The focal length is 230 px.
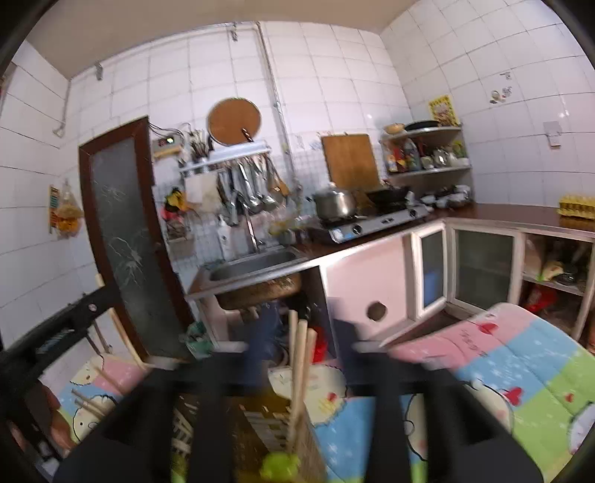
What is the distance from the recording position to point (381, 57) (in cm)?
163.7

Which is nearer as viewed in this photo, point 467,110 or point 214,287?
point 214,287

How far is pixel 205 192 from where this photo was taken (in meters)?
1.234

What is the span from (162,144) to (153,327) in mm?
1300

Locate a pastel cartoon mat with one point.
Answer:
[502, 372]

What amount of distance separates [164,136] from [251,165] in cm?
66.1

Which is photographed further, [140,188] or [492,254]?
[140,188]

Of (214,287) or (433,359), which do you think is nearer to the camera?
(433,359)

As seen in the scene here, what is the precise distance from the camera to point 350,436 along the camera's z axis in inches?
7.85

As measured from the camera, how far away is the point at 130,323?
4.318 feet

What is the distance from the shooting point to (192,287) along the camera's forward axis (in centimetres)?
97.8

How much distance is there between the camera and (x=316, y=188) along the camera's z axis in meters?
1.568

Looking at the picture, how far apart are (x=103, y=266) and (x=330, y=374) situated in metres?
1.710

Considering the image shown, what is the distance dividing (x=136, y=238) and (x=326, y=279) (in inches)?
50.03

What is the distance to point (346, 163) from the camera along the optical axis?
161.4cm

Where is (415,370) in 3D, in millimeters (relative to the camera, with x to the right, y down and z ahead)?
(40, 44, 63)

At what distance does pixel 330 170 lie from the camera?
1.585 metres

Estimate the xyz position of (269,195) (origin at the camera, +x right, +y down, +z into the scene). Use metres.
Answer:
(-0.185, -0.305, 1.420)
